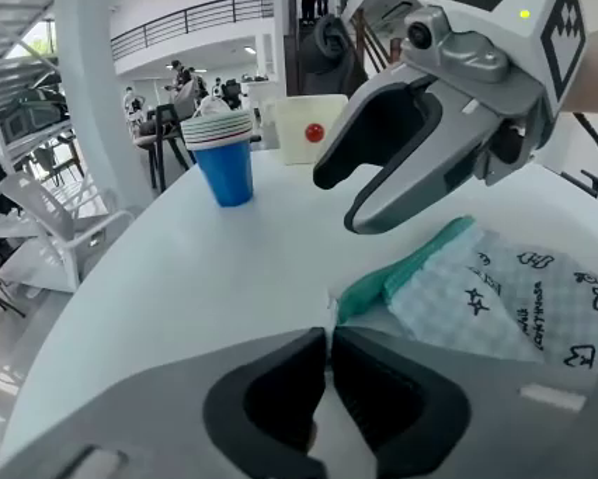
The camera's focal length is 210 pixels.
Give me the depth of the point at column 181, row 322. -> 13.3 centimetres
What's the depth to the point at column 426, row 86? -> 9.7 centimetres
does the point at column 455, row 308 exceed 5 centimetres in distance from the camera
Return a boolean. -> true
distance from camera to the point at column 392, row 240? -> 17.3 centimetres
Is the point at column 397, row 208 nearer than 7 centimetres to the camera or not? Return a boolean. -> false
